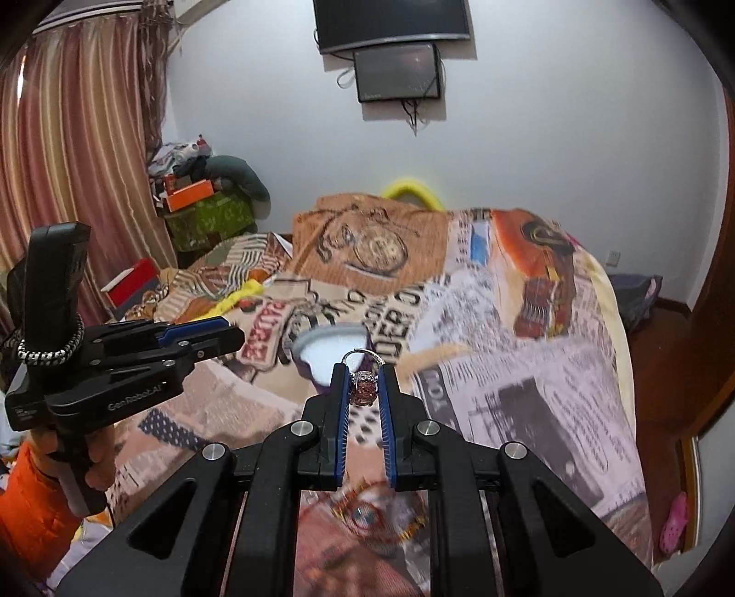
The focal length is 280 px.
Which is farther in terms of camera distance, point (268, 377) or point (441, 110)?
point (441, 110)

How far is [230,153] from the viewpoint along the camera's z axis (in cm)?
156.1

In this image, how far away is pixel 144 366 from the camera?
0.115 metres

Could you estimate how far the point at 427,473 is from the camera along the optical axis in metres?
0.066

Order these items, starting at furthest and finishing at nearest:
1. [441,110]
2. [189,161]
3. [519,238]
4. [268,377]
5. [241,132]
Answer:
1. [241,132]
2. [189,161]
3. [441,110]
4. [519,238]
5. [268,377]

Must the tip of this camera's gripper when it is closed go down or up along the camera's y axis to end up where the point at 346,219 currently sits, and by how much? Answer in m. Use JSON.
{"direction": "up", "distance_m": 0.240}

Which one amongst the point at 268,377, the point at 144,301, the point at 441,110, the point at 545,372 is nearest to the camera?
the point at 545,372

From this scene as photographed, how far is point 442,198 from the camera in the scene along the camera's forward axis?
1.336m

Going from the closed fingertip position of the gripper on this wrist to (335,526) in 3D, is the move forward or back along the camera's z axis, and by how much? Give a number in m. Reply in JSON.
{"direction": "forward", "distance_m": 0.028}

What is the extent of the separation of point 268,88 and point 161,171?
0.882 metres

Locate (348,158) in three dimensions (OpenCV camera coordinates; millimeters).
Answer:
(-49, -772, 1373)

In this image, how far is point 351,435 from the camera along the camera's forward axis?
23.2 cm

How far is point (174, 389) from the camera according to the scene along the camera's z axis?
124 millimetres

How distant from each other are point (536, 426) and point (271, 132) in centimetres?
177.6

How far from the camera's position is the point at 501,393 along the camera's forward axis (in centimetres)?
26.1

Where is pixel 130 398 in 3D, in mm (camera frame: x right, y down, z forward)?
(-110, 46, 98)

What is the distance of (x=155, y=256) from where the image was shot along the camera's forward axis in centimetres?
151.0

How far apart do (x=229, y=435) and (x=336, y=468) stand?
0.266 metres

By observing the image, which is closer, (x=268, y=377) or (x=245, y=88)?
(x=268, y=377)

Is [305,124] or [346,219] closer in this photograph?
[346,219]

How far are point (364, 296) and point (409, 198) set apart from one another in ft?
3.238

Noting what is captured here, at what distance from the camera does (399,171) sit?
1.328m

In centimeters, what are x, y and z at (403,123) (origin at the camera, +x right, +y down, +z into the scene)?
(22.0, -87.6, 116.6)

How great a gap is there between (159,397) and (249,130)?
5.967ft

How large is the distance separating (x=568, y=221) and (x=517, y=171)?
1.265 ft

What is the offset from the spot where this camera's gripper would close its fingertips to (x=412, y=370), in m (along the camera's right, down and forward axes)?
(0.059, 0.037, 0.173)

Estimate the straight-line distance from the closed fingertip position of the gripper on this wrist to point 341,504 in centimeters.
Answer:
12.4
